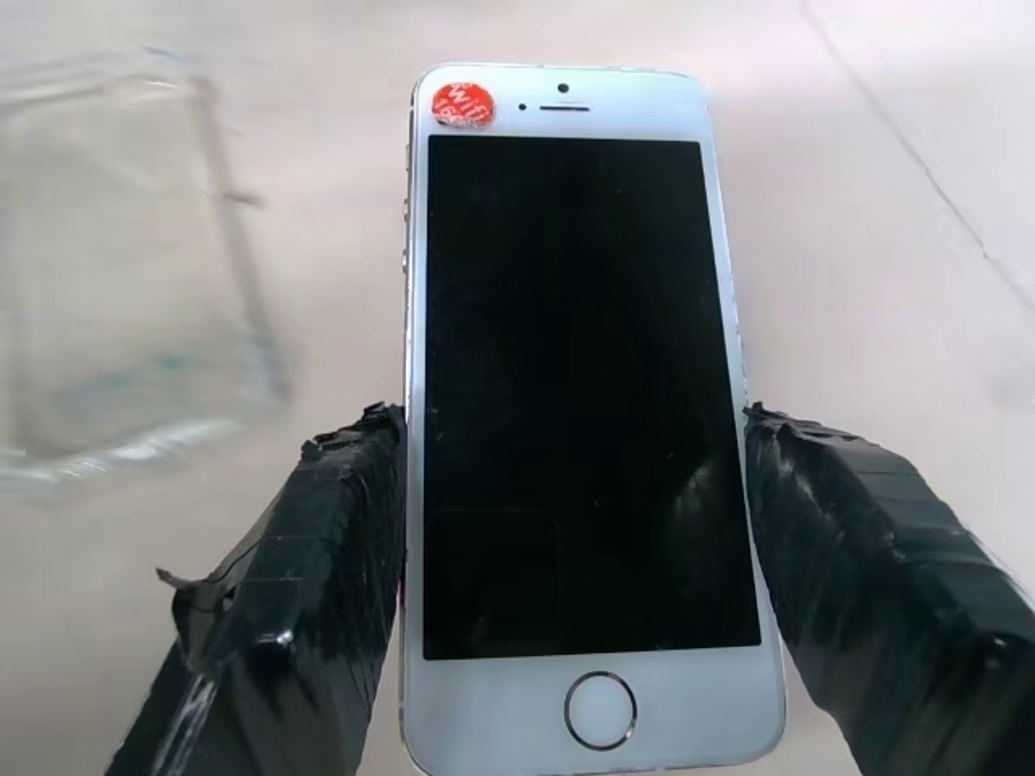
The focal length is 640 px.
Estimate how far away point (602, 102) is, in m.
0.120
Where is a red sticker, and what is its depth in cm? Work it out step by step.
Position in the image: (464, 101)
Edges: (432, 105), (494, 105)
Span in the image = 494 - 432 = 62 px
True span: about 1.1 cm
Distance = focal length * true span / span in the image = 640 * 1.1 / 62 = 11.4 cm
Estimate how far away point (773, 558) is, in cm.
8.8
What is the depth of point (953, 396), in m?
0.163
